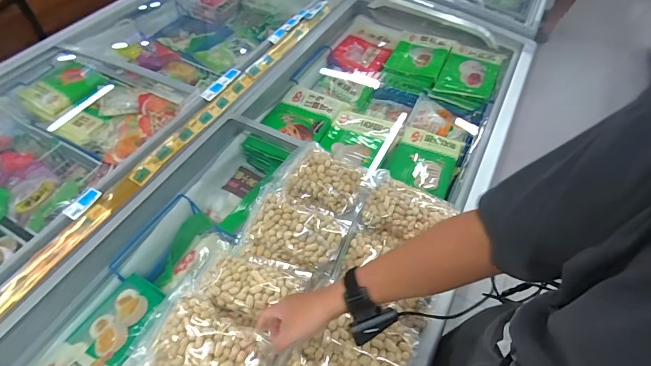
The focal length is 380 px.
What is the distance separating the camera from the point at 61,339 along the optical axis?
2.667 ft

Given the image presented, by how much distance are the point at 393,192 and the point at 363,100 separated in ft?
2.51

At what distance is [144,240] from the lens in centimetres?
94.5

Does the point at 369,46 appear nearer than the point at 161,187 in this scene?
No

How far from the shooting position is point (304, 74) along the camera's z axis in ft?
4.50

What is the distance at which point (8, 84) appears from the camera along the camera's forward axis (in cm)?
126.3

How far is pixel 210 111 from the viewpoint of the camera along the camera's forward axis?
42.69 inches

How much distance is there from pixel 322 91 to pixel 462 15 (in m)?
0.61

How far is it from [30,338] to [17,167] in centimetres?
67.3

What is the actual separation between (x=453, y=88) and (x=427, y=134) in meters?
0.30

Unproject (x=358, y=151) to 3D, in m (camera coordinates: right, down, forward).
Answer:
(0.100, -0.095, 1.135)

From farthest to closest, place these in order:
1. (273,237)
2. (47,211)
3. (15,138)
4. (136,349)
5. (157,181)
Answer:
1. (15,138)
2. (47,211)
3. (157,181)
4. (273,237)
5. (136,349)

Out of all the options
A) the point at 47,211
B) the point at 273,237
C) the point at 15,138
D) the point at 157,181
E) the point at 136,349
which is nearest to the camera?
the point at 136,349

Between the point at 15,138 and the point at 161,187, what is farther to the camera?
the point at 15,138

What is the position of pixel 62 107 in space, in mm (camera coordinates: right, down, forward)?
(-881, -252, 1261)

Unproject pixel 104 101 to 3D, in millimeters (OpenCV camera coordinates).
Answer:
(-768, -282, 1308)

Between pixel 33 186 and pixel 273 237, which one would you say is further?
pixel 33 186

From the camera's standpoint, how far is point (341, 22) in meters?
1.51

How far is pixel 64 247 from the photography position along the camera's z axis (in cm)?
81.0

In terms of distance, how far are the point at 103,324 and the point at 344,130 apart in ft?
2.69

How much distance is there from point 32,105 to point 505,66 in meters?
1.67

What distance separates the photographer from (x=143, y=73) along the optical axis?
4.124 feet

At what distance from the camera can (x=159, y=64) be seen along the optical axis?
1.53 metres
